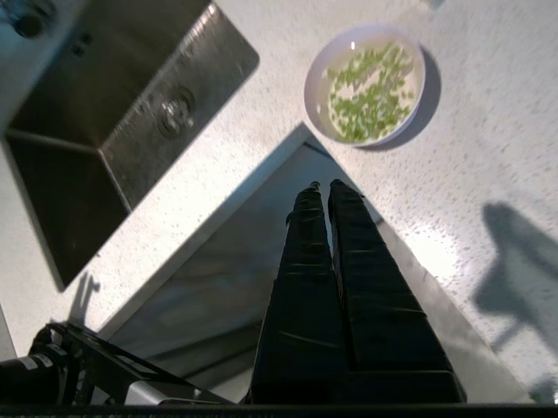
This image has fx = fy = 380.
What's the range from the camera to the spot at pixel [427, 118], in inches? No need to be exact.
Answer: Around 14 in
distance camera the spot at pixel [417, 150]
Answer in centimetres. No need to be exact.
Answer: Around 35 cm
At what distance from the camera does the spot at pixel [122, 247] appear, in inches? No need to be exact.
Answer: Around 22 in
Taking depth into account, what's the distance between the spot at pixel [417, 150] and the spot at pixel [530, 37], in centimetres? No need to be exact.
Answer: Around 13 cm
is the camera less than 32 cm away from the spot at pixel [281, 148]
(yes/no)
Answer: No
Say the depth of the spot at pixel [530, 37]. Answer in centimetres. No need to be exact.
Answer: Around 31 cm
